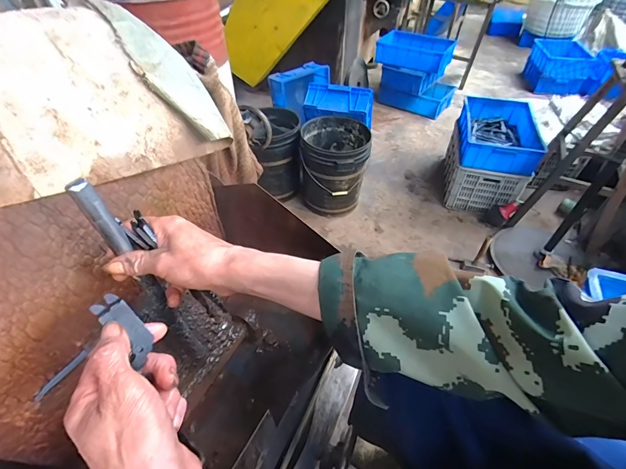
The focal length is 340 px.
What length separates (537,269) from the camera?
5.277 ft

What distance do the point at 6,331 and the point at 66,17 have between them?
0.38m

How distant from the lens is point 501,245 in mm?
1705

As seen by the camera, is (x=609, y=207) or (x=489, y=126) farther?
(x=489, y=126)

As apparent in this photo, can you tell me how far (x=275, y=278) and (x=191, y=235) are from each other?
9.5 centimetres

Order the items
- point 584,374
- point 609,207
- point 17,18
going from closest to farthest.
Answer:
point 584,374
point 17,18
point 609,207

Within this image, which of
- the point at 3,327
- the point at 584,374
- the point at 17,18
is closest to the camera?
the point at 584,374

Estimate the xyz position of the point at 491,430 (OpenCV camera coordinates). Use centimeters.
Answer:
(16.4, 18.0, 31.1)

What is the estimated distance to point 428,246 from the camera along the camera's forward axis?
1816 millimetres

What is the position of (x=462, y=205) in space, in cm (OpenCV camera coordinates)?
(86.8, -16.7, 197.9)

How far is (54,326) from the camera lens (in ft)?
1.19

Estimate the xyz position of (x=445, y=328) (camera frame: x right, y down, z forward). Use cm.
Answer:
(10.3, 7.3, 26.5)

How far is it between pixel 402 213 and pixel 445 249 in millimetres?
347

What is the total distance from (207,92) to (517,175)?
5.652 ft

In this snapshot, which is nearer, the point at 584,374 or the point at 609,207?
the point at 584,374

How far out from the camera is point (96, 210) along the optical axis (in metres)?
0.31

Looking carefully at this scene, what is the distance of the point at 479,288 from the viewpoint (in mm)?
274

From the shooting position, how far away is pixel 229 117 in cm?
61.3

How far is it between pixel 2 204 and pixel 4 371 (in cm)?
16.1

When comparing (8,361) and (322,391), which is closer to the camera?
(8,361)

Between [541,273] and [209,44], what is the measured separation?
1959mm

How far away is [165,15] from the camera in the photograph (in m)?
1.44

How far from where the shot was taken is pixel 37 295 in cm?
34.1
